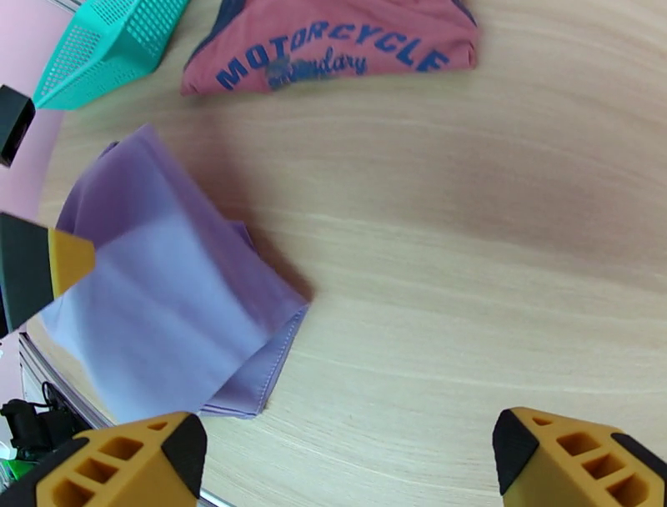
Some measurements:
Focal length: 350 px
Find the distance between the spot at 373,318 and the camera.
Answer: The spot at 373,318 sits about 9.9 in away.
Say how far the spot at 126,33 is from the spot at 261,180.
Answer: That's roughly 10.6 in.
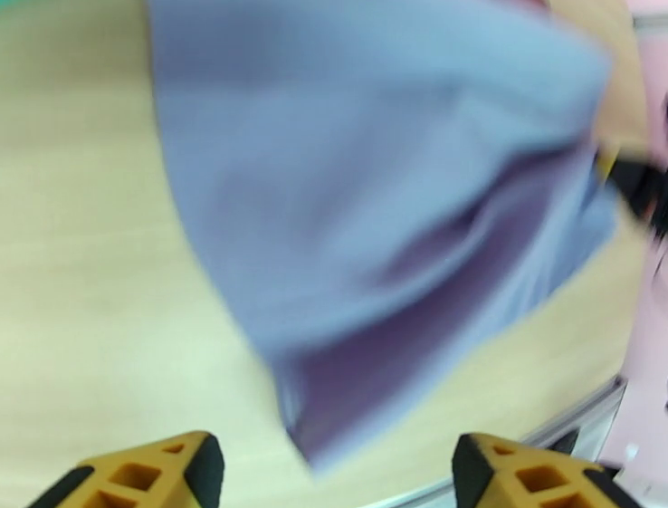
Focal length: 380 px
Find the distance between the spot at 283,506 and the camera.
Answer: The spot at 283,506 sits about 11.0 in away.
Say how far the spot at 283,506 is from the spot at 357,80.
Answer: That's roughly 13.7 in.
